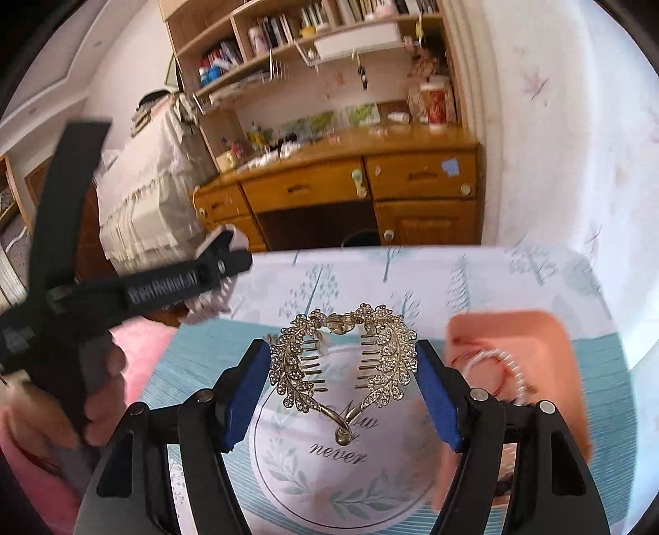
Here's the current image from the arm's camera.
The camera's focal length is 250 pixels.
Q: how far away is the pink jewelry tray at pixel <548, 342> from the surface at <230, 138>
A. 63.8 inches
B. 90.9 inches
A: A.
Q: How far does the surface at <401, 477> lie from the point of view of this shot?
A. 6.6 inches
B. 3.5 inches
A: A.
Q: Which one is less deep in the scene, the pink jewelry tray at pixel <548, 342> or the surface at <358, 232>?
A. the surface at <358, 232>
B. the pink jewelry tray at pixel <548, 342>
A: B.
